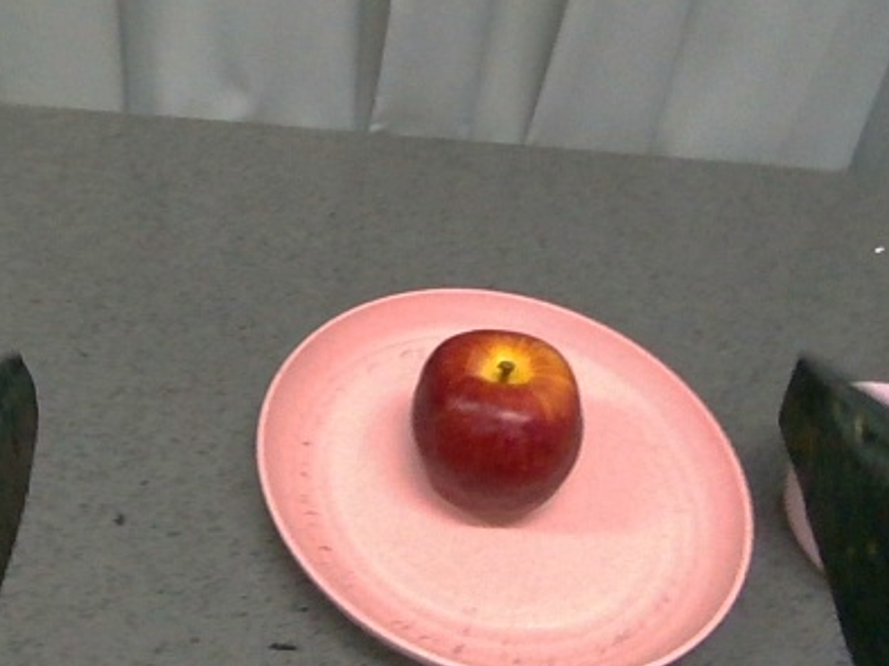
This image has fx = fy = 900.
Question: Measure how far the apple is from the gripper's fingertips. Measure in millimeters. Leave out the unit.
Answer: 296

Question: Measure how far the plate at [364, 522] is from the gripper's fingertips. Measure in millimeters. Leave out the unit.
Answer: 334

